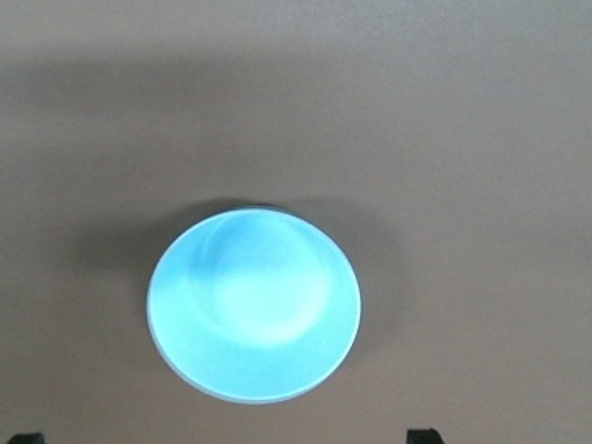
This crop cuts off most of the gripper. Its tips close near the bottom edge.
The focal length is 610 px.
<question>if the hand moves 20 inches straight ahead, does it still fall short of the blue bowl at pixel (254, 297)
(yes/no)</question>
<answer>no</answer>
<question>left/right distance from the fingertips to the blue bowl at pixel (254, 297)
Answer in inches. Leave out the unit. Use signs: + is right.</question>
<answer>0.2</answer>
